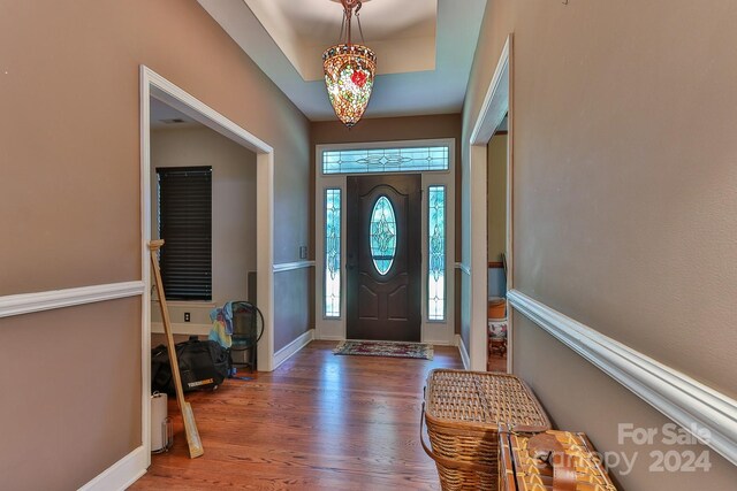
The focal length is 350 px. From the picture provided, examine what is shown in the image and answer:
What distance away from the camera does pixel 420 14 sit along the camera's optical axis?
2.93 metres

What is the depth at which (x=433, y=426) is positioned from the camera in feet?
3.59

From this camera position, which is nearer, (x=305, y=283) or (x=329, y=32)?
(x=329, y=32)

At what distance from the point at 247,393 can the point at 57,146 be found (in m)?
2.18

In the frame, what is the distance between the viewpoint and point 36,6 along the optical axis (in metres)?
1.37

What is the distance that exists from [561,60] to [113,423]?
8.02 ft

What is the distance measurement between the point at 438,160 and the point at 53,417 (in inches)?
160

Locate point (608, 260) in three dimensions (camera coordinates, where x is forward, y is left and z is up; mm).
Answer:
(816, -565, -35)

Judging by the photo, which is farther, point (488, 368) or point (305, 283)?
point (305, 283)

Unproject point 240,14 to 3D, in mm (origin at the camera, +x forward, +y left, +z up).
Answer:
(2459, 909, 1639)

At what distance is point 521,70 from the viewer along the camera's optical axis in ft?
4.98

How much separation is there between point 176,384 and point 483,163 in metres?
2.87

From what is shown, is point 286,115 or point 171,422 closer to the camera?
point 171,422

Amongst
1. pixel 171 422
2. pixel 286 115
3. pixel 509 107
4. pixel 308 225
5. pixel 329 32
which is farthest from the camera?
pixel 308 225

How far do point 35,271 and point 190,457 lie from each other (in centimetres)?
131

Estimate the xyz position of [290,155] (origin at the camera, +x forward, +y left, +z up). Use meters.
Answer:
(3.96, 0.89, 1.02)

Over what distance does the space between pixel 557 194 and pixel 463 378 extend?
81 cm

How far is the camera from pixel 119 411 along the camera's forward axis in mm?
1747

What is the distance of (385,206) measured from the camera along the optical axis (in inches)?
176

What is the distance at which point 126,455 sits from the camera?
1773 mm

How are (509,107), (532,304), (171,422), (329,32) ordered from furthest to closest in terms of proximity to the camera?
(329,32), (171,422), (509,107), (532,304)

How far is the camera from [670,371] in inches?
23.1

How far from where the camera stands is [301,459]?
1978 millimetres
